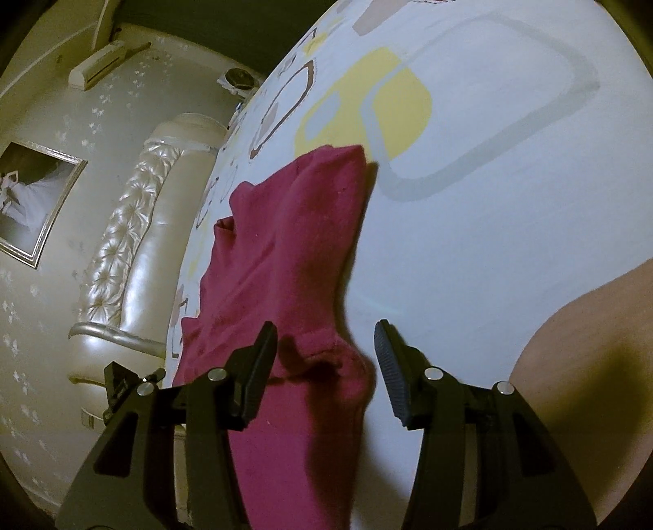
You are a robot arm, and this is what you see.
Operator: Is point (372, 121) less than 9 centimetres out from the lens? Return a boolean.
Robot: false
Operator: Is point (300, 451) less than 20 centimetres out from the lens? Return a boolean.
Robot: true
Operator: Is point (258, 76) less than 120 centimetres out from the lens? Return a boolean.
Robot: false
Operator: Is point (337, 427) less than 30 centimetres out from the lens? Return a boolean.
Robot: true
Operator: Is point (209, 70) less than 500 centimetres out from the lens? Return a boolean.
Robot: true
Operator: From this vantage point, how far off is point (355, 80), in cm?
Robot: 22.6 centimetres, roughly.
